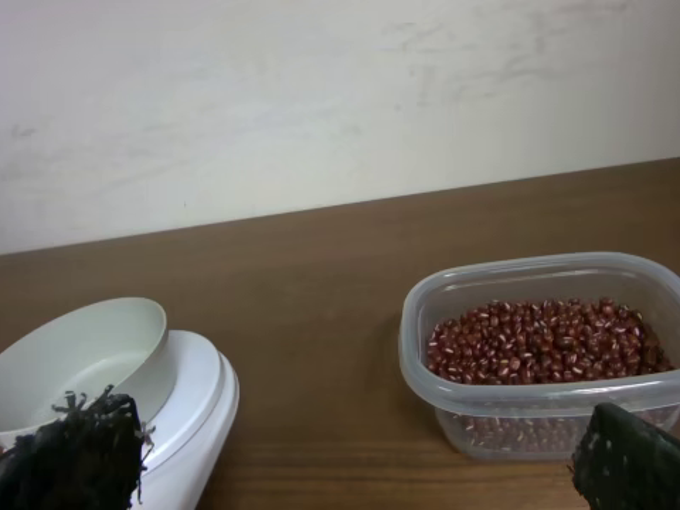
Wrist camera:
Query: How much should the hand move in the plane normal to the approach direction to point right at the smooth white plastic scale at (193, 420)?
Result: 11.0 centimeters left / 14.2 centimeters down
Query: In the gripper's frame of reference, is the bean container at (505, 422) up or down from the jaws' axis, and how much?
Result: 10.2 centimeters down
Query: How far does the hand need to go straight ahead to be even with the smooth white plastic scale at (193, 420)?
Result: 14.5 centimeters
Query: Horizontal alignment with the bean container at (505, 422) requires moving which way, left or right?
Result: right
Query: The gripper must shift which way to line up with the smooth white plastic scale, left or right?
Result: left
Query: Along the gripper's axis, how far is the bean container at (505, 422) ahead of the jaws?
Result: 10.4 centimeters
